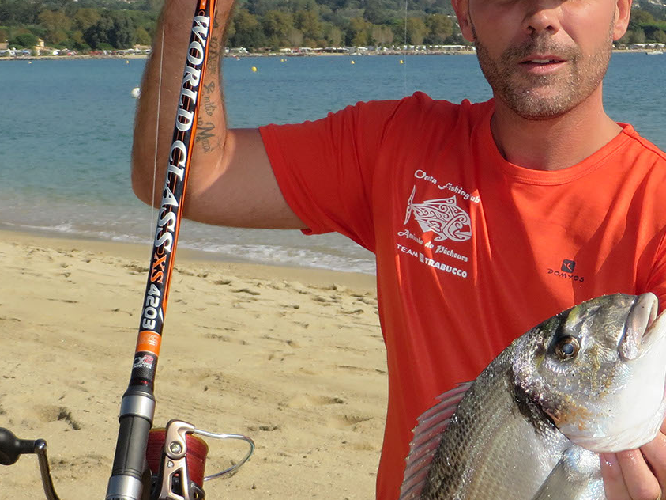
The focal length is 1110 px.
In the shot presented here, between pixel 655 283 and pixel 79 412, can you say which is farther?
pixel 79 412

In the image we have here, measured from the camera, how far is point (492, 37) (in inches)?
109

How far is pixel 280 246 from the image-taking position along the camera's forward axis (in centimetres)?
1323

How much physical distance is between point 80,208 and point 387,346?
15.1 meters

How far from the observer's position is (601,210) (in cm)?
262

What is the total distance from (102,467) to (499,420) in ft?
11.0

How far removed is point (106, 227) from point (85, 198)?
10.2ft

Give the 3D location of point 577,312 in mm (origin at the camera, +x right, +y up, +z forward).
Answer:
(364, -92, 1639)

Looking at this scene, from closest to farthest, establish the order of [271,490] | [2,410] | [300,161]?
[300,161] → [271,490] → [2,410]

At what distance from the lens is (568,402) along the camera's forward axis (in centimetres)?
162

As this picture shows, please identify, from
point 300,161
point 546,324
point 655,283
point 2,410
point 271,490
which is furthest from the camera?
point 2,410

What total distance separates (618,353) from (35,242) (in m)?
12.6

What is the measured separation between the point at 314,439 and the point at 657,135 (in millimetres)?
26677

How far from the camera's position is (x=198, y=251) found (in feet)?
42.2

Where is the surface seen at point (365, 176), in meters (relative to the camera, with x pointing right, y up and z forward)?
(0.09, 0.20, 3.04)

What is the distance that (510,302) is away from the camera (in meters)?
2.62

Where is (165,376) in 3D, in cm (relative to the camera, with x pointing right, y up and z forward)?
(-94, -71, 632)

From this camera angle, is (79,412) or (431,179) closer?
(431,179)

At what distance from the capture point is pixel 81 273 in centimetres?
1002

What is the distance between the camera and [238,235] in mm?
14185

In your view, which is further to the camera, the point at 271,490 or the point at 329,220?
the point at 271,490

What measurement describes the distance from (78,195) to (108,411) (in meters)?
13.5

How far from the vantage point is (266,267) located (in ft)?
38.8
